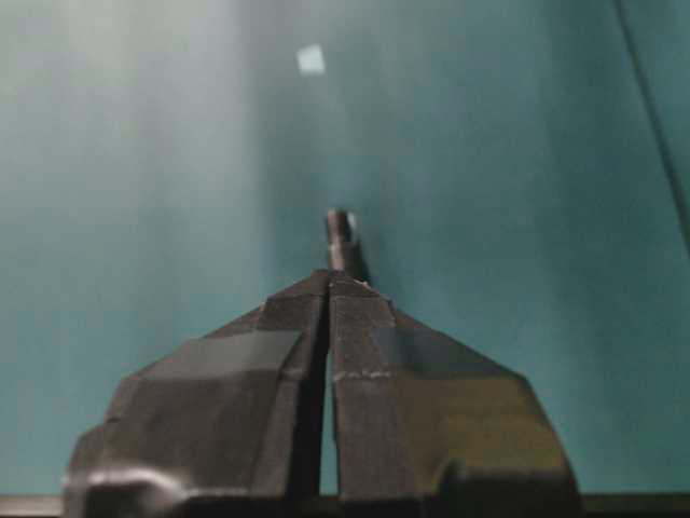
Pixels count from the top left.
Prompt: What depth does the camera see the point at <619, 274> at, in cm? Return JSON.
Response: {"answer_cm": 31.6}

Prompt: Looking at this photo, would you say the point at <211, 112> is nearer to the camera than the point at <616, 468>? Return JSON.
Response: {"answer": false}

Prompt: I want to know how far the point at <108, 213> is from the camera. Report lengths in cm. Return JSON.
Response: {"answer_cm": 34.1}

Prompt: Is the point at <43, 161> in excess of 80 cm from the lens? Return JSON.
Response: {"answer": false}

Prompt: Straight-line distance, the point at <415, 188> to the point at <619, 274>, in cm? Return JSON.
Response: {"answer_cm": 10.0}

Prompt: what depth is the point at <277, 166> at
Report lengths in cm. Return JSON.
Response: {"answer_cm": 34.1}

